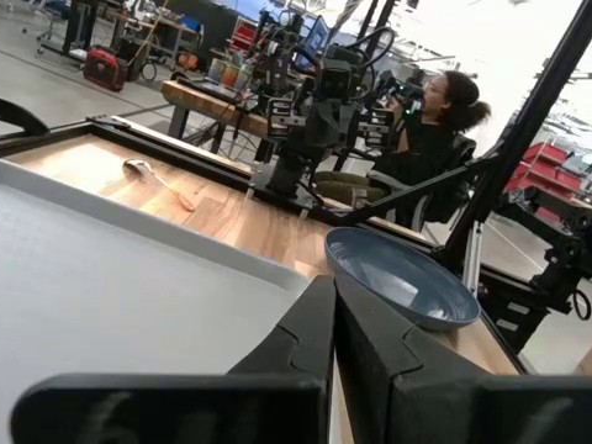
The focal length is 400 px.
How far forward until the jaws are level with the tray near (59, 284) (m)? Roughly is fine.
0.21 metres.
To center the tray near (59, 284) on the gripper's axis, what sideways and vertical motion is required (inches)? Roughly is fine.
9 inches left, 4 inches down.
